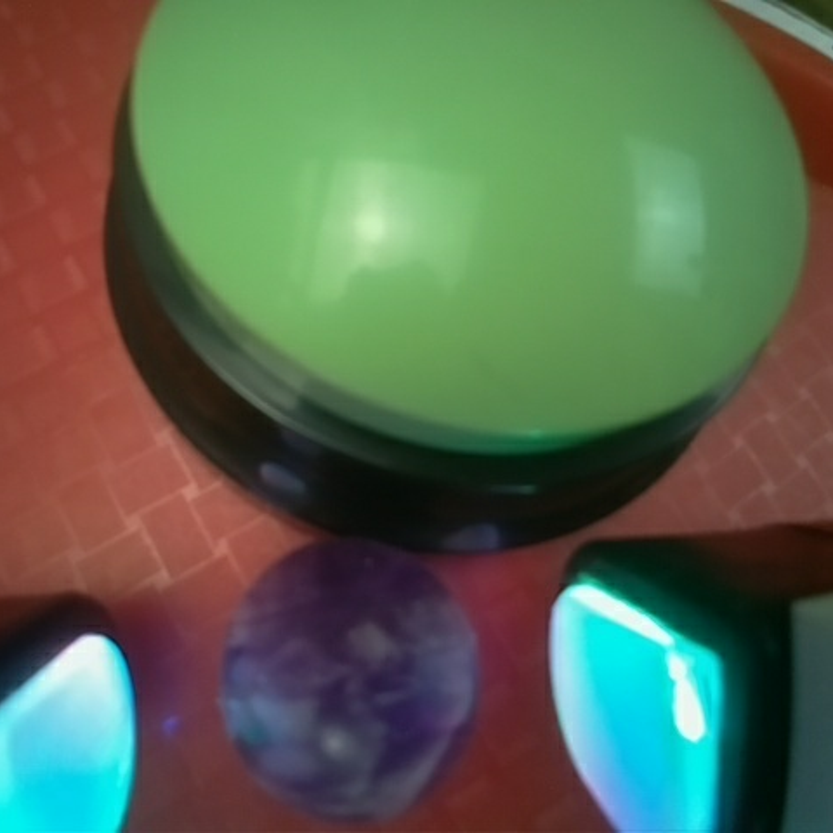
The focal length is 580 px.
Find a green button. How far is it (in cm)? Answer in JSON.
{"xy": [465, 209], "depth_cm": 4.8}
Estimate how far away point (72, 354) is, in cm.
8.0
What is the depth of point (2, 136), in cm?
8.8
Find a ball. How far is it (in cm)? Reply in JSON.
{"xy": [349, 679], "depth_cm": 4.8}
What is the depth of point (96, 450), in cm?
7.7
